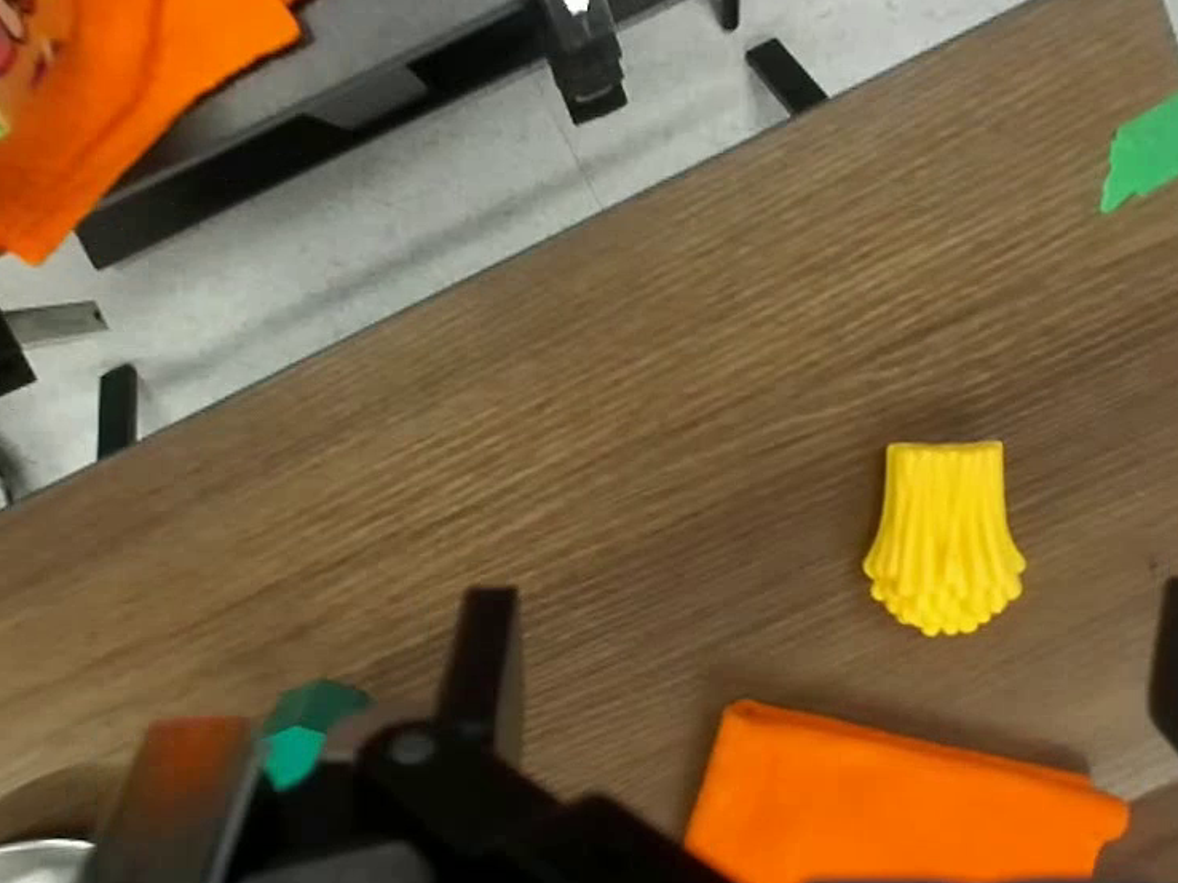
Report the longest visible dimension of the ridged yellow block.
0.067m
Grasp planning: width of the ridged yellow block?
0.046m
